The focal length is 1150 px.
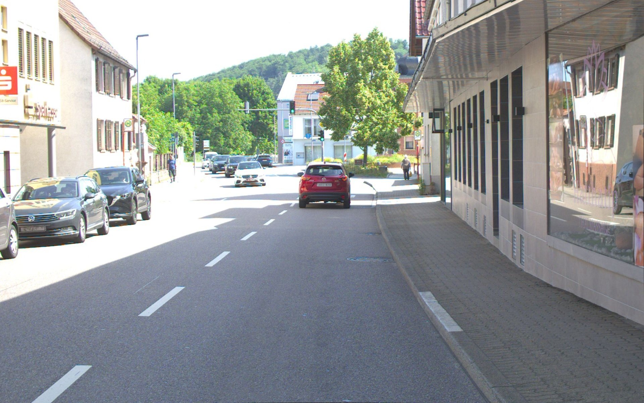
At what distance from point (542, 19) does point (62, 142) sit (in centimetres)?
4050

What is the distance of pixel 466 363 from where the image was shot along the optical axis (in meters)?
9.15

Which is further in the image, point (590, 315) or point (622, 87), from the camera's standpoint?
point (622, 87)

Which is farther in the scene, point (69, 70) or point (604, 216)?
point (69, 70)

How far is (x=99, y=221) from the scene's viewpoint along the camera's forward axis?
25.7m

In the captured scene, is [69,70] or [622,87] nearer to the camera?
[622,87]

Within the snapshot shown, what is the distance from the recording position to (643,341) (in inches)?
357

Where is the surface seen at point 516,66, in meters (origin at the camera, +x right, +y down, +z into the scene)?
(2.91, -1.92, 17.04)

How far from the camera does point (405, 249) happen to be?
2077 cm

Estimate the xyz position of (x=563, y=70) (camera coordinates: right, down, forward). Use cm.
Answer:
(290, -150, 1366)

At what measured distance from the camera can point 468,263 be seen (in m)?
17.0

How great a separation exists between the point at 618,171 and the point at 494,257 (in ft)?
20.7

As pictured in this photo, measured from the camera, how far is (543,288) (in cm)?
1330

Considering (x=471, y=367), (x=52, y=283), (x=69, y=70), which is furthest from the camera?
(x=69, y=70)

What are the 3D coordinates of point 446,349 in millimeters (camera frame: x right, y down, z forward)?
(1112, 1326, 10086)

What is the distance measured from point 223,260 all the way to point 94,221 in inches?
284

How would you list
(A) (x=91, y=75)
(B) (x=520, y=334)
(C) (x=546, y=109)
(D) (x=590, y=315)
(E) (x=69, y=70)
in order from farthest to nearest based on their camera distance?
1. (A) (x=91, y=75)
2. (E) (x=69, y=70)
3. (C) (x=546, y=109)
4. (D) (x=590, y=315)
5. (B) (x=520, y=334)

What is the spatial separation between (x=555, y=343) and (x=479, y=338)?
0.80 metres

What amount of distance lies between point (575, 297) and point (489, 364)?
3.70 m

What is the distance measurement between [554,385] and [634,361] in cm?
84

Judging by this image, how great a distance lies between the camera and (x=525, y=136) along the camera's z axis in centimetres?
1655

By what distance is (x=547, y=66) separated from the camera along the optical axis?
44.8ft

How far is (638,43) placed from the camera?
36.8 feet
